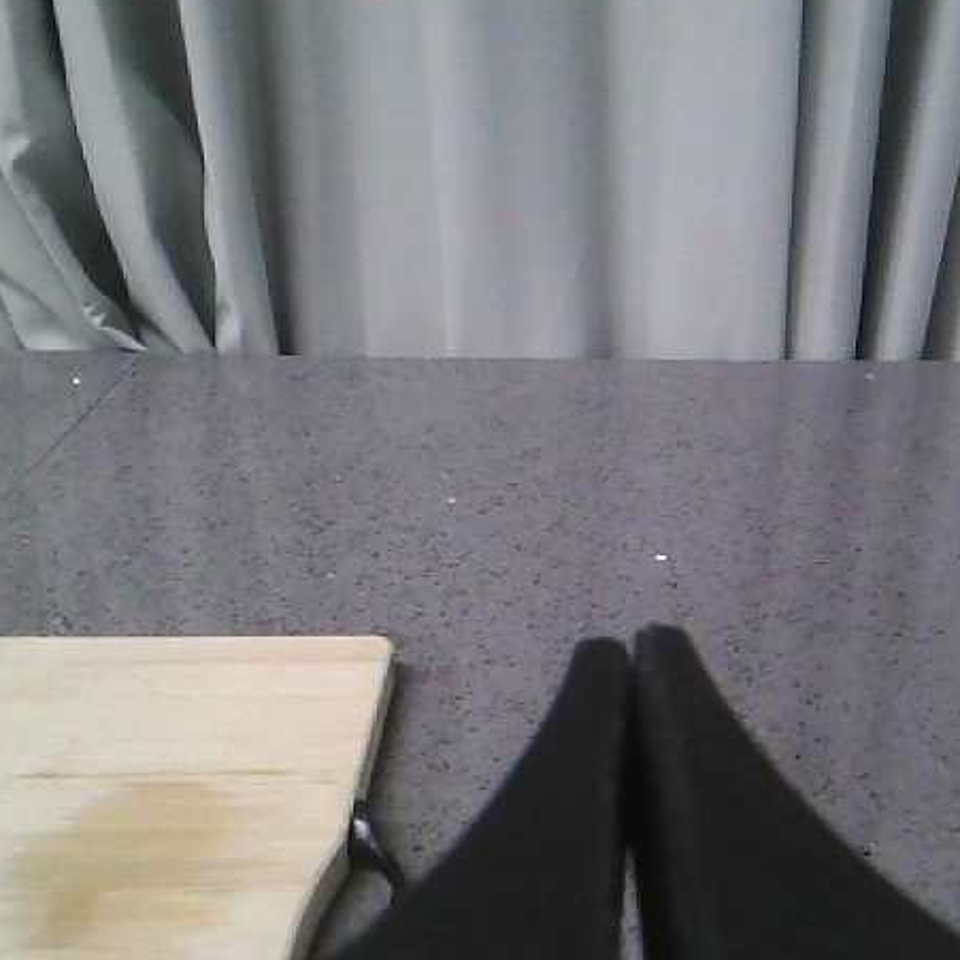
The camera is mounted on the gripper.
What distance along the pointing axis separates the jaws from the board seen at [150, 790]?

18.0 cm.

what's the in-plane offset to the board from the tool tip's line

15.4 cm left and 15.8 cm down.

